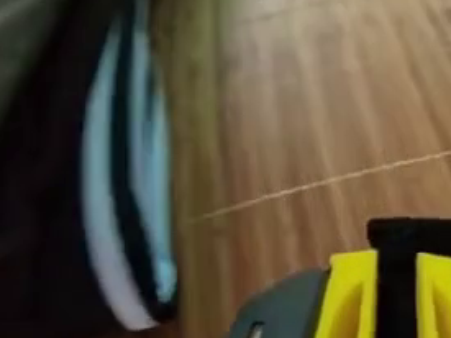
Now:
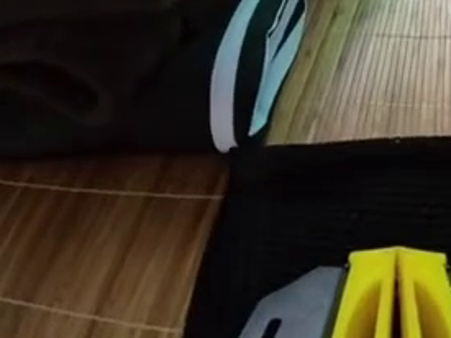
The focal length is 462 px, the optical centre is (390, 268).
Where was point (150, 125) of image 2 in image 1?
[53, 328]
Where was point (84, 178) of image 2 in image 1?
out of view
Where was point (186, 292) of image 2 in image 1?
out of view
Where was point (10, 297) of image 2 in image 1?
out of view
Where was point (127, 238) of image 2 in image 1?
out of view
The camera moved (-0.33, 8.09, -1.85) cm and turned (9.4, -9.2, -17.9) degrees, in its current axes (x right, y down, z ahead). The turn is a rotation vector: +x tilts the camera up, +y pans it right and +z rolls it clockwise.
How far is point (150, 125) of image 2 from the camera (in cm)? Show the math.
Match in image 1: (53, 328)
Lens distortion: too large to triangulate
Depth by eye ~ 19.9 cm
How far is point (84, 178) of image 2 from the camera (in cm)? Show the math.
Match in image 1: out of view, so can't triangulate
Depth by eye ~ 21.9 cm
